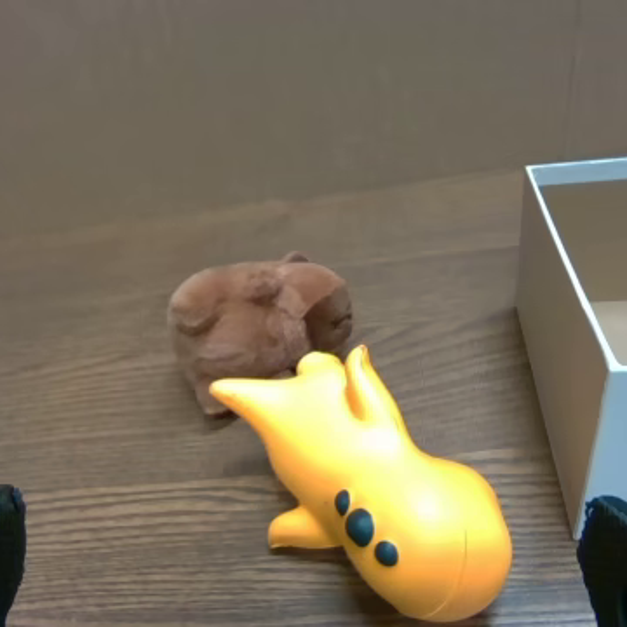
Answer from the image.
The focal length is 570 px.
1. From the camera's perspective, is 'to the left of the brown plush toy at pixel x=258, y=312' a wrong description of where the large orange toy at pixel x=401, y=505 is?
yes
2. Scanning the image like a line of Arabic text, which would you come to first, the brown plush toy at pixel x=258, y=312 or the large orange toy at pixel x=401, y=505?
the large orange toy
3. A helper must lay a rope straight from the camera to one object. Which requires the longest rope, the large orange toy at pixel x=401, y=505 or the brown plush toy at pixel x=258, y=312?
the brown plush toy
